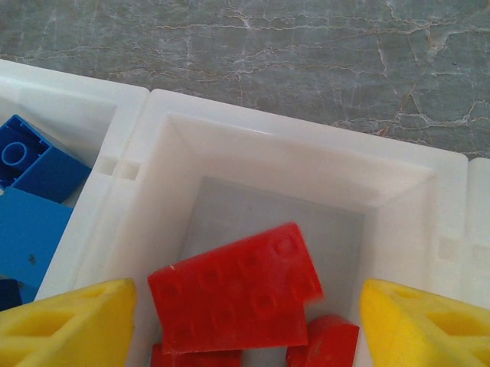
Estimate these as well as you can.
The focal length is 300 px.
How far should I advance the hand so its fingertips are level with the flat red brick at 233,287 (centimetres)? 1.3
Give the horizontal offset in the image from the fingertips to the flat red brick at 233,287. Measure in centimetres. left by 0.6
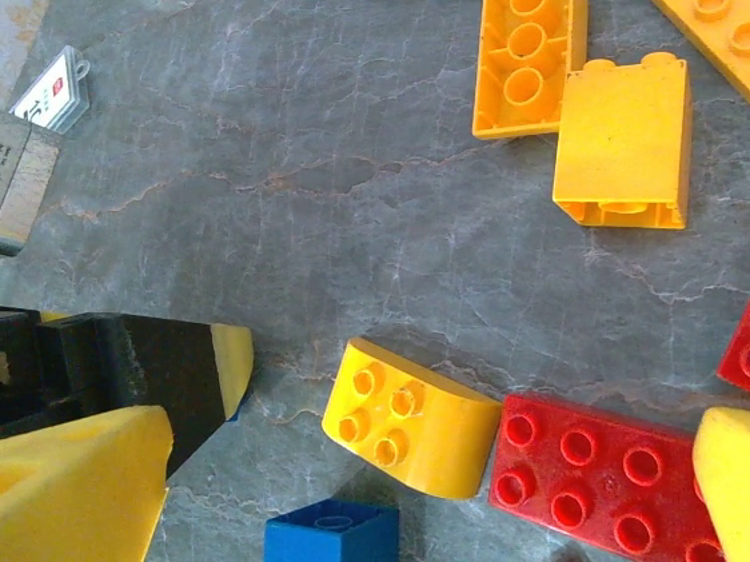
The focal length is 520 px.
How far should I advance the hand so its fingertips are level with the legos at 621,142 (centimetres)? 6.6
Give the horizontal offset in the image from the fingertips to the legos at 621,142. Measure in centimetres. right by 4.9
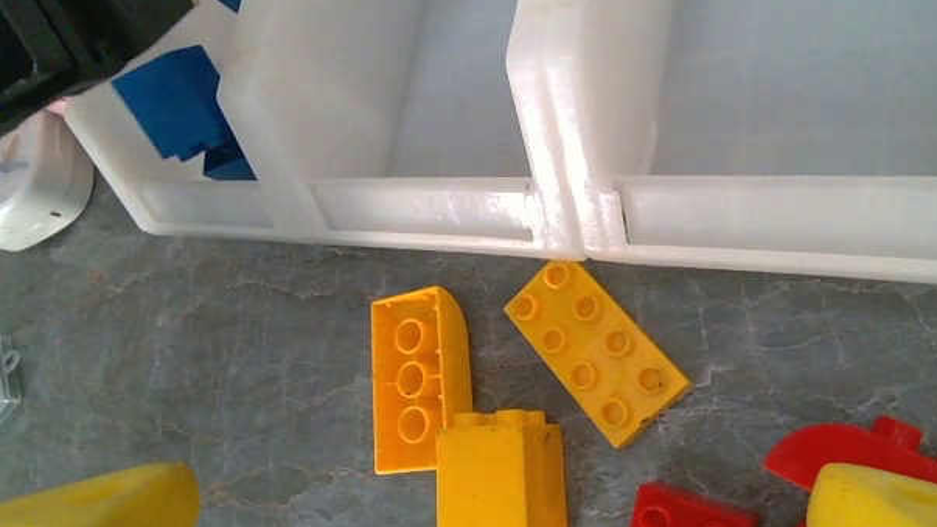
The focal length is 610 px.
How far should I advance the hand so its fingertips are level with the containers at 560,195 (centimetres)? 10.1
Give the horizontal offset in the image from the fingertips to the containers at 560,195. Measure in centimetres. right by 1.6
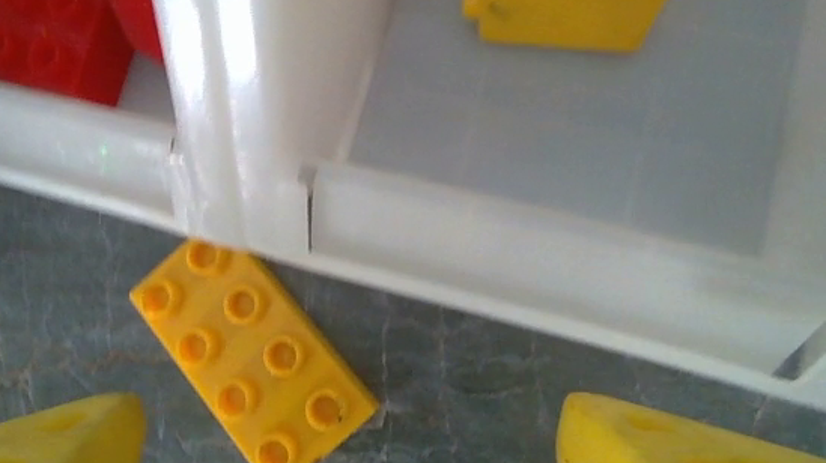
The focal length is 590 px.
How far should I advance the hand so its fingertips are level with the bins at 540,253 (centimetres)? 2.1
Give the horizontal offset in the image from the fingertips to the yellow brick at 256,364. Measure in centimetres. left by 2.3
